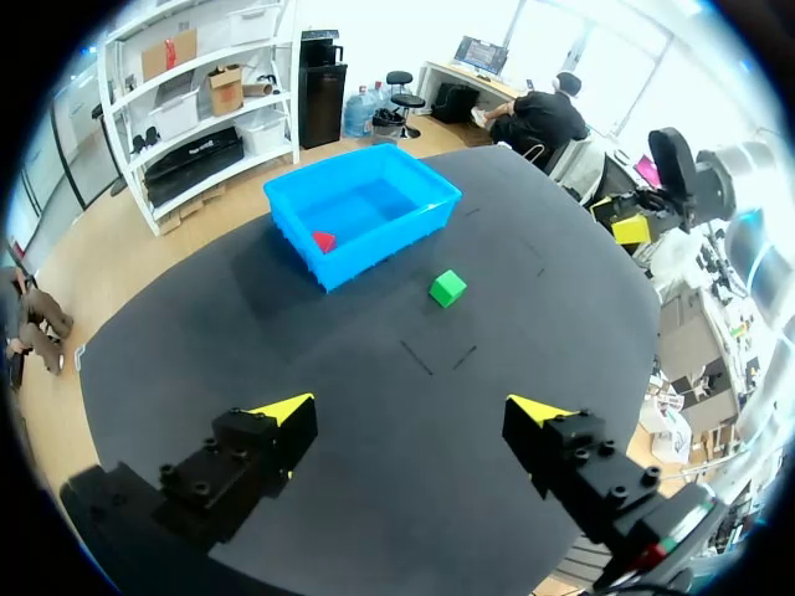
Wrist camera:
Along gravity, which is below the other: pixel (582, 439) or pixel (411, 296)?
Pixel (411, 296) is lower.

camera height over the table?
It's 271 mm up.

